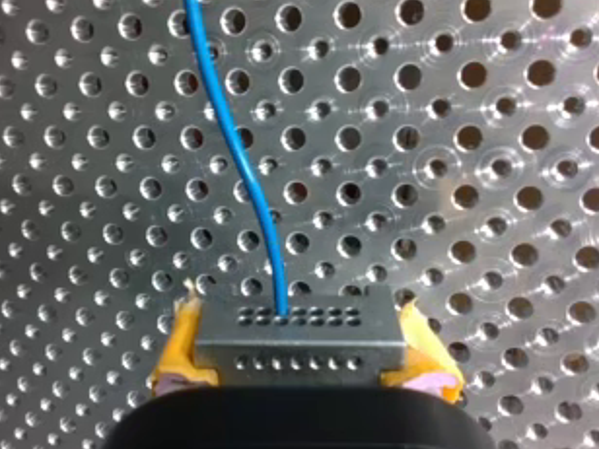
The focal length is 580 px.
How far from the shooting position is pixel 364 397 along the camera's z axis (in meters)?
0.089

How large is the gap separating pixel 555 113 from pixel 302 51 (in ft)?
0.277

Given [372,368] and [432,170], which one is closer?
[372,368]

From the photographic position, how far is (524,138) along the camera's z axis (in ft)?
0.634

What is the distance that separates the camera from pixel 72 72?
22.6 centimetres

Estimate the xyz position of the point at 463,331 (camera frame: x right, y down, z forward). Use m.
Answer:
(0.061, 0.040, 0.217)

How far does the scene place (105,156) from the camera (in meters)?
0.233

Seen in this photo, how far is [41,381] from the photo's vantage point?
27.9 centimetres

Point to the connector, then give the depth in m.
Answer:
(298,337), 0.122 m

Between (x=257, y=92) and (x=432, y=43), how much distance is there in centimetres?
6.2

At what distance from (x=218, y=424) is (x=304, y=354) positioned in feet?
0.128

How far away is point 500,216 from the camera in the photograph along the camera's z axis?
20.1 centimetres

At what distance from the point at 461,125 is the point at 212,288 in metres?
0.116

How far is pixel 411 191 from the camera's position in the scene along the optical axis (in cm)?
20.9

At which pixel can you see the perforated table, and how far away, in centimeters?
(559, 187), 19.4 centimeters

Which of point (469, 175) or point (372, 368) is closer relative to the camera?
point (372, 368)

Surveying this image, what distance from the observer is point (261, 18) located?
20.2 centimetres

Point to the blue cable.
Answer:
[240, 156]

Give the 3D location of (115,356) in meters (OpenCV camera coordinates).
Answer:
(-0.083, 0.060, 0.263)

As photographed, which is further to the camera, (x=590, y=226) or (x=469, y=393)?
(x=469, y=393)
